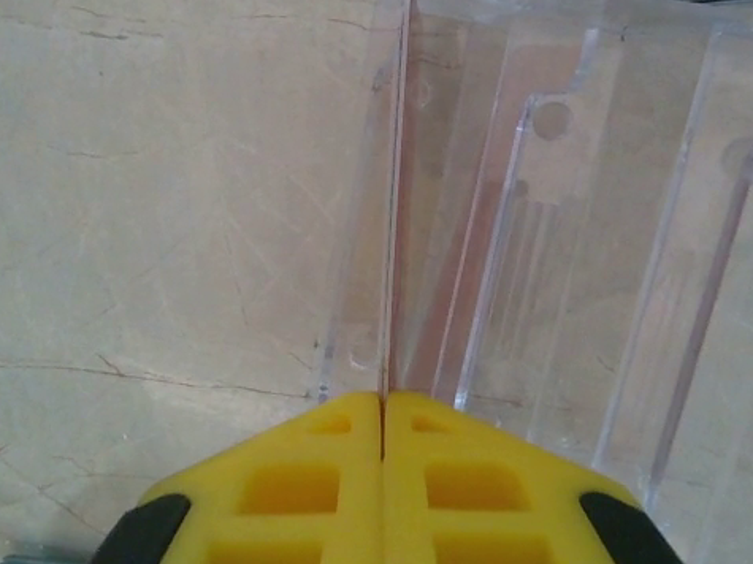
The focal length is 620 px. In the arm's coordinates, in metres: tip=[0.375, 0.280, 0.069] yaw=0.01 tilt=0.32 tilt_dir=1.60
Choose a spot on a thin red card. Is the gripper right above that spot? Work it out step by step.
Thin red card: at (389, 208)
Going straight down, the gripper lands at: (381, 310)
Offset right in the image ≈ 0.001 m
Offset up in the image ≈ 0.024 m
Image right, in the arm's axes = (cos(yaw), sin(yaw)) = (cos(0.01), sin(0.01)) = (1.000, 0.010)
Image up, in the arm's axes = (-sin(yaw), cos(yaw)) = (-0.010, 1.000)
Move = offset right × image right + offset up × image up = 0.001 × (1.000, 0.010) + 0.024 × (-0.010, 1.000) = (0.001, 0.024) m
Goal = tip + move = (0.375, 0.280) + (0.001, 0.024) = (0.376, 0.304) m
Length of the move = √(0.001² + 0.024²) = 0.024 m
Lined up (within 0.02 m)? 0.024 ≥ 0.02, so no
